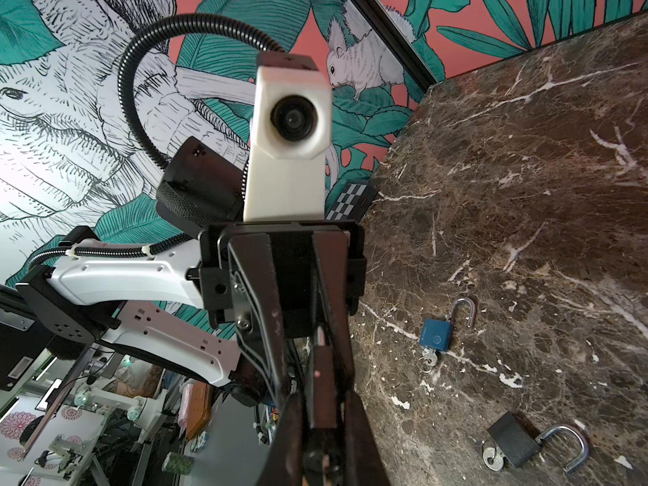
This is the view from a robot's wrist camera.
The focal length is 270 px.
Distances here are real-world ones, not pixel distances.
What's the length of the vector from the spot at pixel x=26, y=162 to the spot at pixel x=623, y=38? No need to be exact. Write numbers in words. Answer: one hundred four centimetres
What's the length of the vector from the spot at pixel x=300, y=448 to the spot at pixel x=2, y=316? No need to be exact. Write numbers in words. Answer: one hundred four centimetres
What's the length of the vector from the spot at pixel x=612, y=86 to the spot at pixel x=362, y=22? No need to be exact. Write numbers in words. Answer: fifty-six centimetres
what is distance of the spot at pixel x=300, y=448 to the camera
No need to be exact. Write numbers in words. Answer: six centimetres
Tell me the distance between the camera and the spot at pixel x=2, y=316. No need to be exact. Write numbers in words. Answer: sixty-eight centimetres
